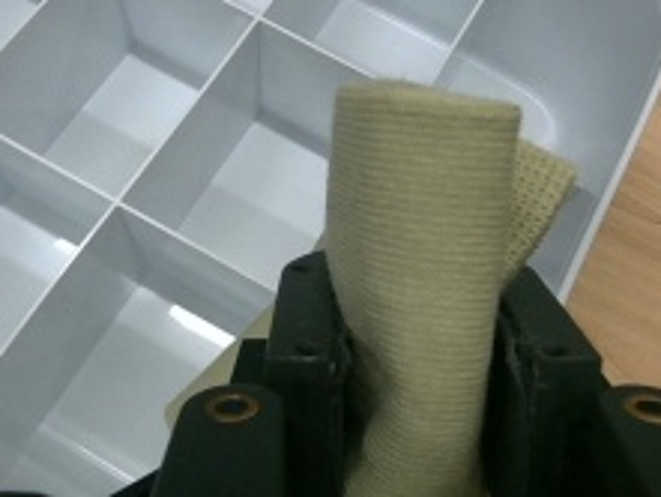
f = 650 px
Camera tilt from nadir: 22 degrees
